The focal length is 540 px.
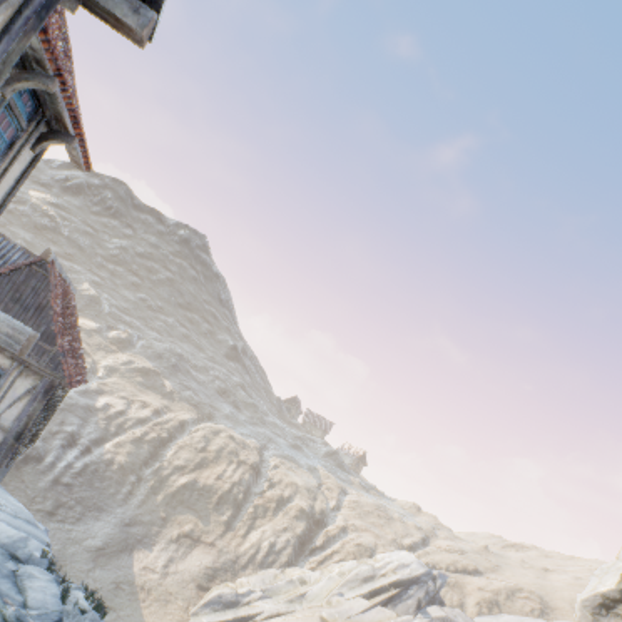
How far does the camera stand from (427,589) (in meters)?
33.5

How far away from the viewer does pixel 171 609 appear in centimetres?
3185

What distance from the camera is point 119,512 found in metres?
38.2

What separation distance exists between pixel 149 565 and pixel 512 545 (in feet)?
196

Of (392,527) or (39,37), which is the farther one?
(392,527)

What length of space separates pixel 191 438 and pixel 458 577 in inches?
1138

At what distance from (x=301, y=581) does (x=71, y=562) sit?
16672mm

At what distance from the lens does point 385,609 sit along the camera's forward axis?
32.3 meters

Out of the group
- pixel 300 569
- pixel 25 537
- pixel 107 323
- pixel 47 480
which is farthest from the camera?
pixel 107 323

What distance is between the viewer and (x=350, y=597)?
33730 millimetres

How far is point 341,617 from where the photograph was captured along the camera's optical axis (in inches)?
1258

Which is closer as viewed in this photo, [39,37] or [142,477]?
[39,37]

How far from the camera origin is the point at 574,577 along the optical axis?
60.9 m

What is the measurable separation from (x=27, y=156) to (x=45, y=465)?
35503 millimetres

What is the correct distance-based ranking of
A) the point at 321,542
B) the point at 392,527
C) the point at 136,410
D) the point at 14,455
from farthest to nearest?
the point at 392,527
the point at 136,410
the point at 321,542
the point at 14,455

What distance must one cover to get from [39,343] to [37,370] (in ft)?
2.61

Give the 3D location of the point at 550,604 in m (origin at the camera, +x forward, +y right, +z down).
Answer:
(49.34, 22.58, 28.03)

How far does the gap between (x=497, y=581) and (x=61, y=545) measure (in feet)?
136

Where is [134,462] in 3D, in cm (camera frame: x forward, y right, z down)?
(4404, -1530, 1327)

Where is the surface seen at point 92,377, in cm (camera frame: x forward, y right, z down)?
(5463, -2317, 727)

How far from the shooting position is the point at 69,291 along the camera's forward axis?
1944 centimetres

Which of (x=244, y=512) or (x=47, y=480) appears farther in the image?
(x=244, y=512)

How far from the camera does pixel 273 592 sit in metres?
36.1
